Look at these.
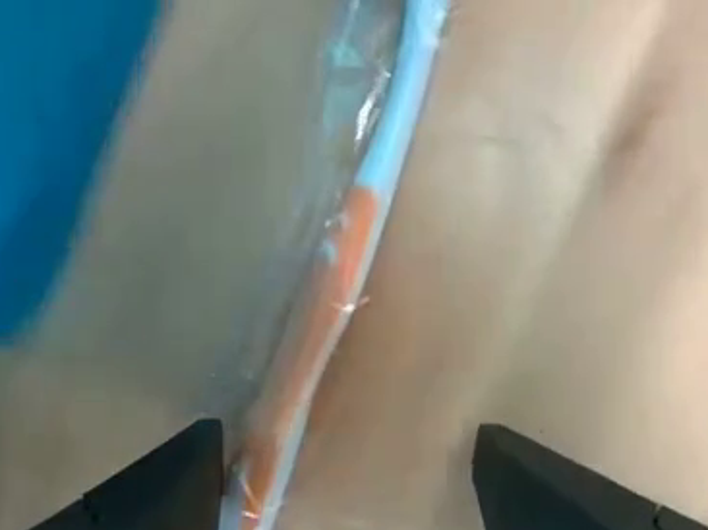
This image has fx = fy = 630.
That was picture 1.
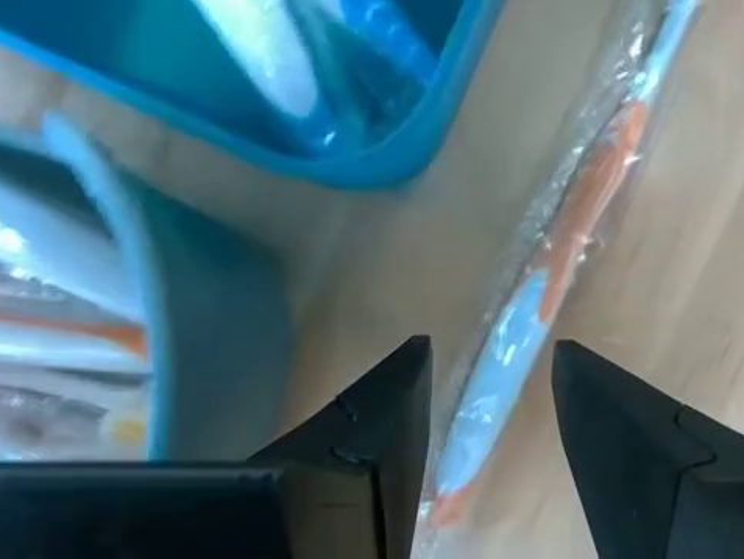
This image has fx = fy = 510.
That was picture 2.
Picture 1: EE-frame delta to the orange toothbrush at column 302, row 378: left: 0.9 cm / up: 1.6 cm / forward: 0.0 cm
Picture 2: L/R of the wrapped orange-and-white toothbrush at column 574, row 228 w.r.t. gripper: right
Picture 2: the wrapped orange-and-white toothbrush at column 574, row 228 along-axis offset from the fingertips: 3.0 cm
